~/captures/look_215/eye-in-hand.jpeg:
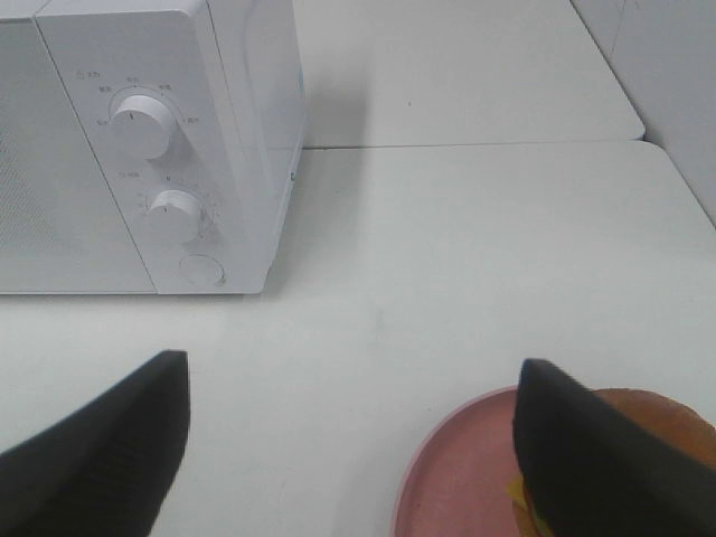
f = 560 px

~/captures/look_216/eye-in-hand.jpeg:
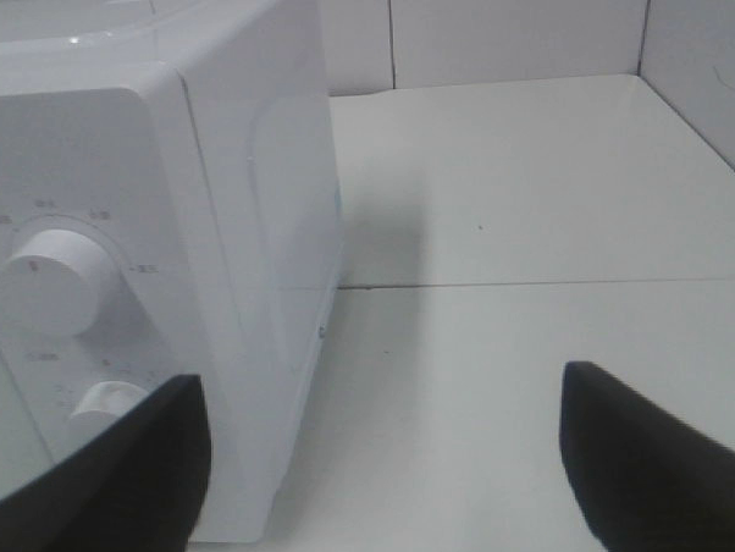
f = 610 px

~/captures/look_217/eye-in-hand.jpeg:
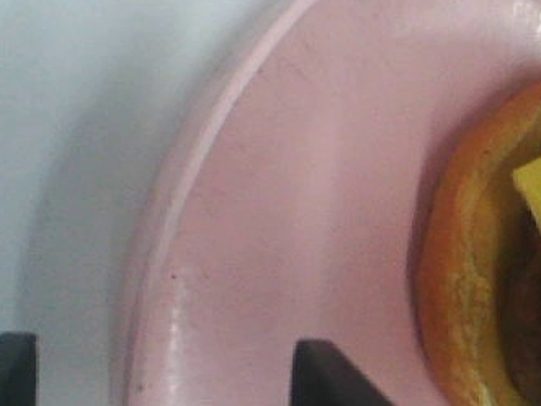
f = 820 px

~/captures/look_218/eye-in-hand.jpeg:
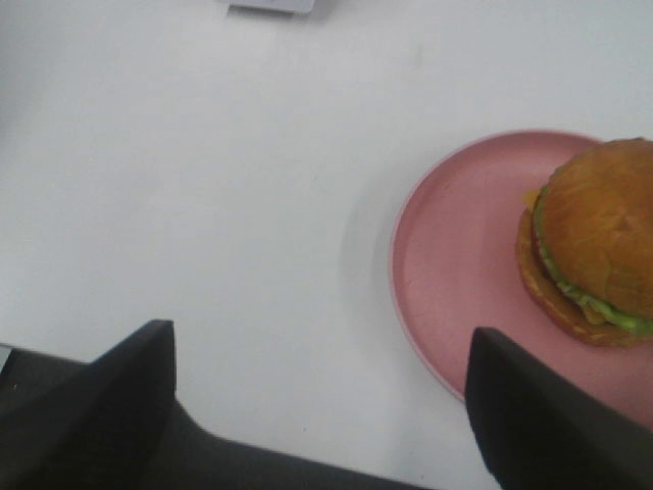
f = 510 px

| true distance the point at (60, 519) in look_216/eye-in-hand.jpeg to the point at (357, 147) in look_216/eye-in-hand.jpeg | 70.6 centimeters |
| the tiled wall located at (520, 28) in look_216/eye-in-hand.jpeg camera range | 84.8 centimeters |
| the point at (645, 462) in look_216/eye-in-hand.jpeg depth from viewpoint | 9.5 centimeters |
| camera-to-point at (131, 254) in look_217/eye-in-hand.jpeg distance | 16.0 centimeters |
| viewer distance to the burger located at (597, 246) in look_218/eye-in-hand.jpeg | 25.6 centimeters |
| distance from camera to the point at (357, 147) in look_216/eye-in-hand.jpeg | 76.0 centimeters |
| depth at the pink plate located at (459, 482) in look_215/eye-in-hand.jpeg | 34.9 centimeters |
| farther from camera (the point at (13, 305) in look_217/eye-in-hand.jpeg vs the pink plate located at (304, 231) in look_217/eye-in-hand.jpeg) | the pink plate located at (304, 231) in look_217/eye-in-hand.jpeg |
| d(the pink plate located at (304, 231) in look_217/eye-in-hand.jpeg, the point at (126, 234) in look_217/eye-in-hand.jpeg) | 4.1 centimeters |
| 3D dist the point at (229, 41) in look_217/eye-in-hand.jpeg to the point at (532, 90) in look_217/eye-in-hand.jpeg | 7.0 centimeters |
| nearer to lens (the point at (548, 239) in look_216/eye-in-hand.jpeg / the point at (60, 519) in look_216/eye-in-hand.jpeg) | the point at (60, 519) in look_216/eye-in-hand.jpeg |
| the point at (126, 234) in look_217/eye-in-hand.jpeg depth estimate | 16.1 centimeters |
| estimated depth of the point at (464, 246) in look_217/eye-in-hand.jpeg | 18.1 centimeters |
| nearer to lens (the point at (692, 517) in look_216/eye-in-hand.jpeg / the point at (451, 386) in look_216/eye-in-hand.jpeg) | the point at (692, 517) in look_216/eye-in-hand.jpeg |
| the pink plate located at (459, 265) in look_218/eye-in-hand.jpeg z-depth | 34.5 centimeters |
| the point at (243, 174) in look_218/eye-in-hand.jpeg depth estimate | 39.7 centimeters |
